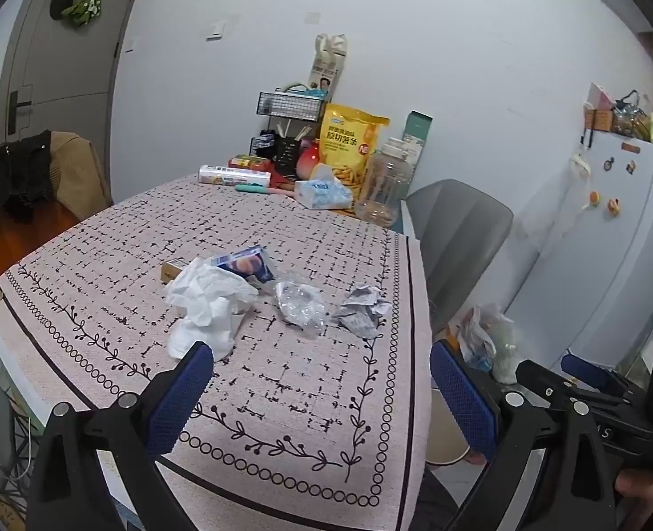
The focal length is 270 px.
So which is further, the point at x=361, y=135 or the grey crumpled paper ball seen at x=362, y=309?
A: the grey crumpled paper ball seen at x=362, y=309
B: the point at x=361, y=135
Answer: B
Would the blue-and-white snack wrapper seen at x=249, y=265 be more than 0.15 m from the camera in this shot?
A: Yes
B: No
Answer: A
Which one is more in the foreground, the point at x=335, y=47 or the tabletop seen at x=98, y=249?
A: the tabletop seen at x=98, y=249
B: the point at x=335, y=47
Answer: A
